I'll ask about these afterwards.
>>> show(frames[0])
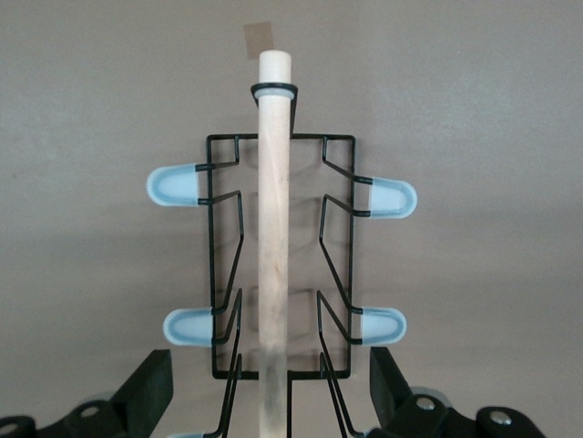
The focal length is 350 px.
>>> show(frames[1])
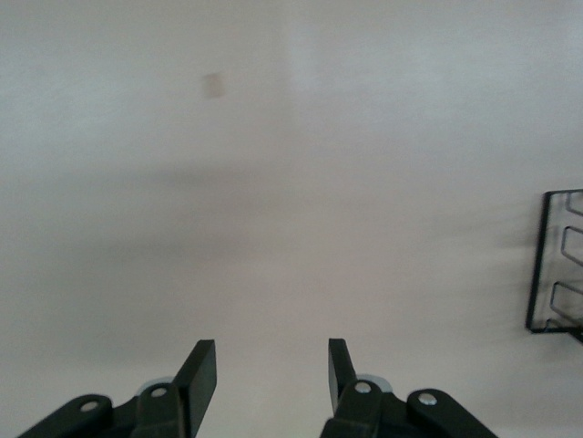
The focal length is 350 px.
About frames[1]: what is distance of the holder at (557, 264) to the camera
about 20.8in

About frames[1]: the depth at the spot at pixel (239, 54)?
about 17.7in

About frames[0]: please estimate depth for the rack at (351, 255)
about 12.9in

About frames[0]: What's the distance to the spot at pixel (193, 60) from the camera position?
about 12.0in

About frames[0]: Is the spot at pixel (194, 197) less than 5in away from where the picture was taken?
no

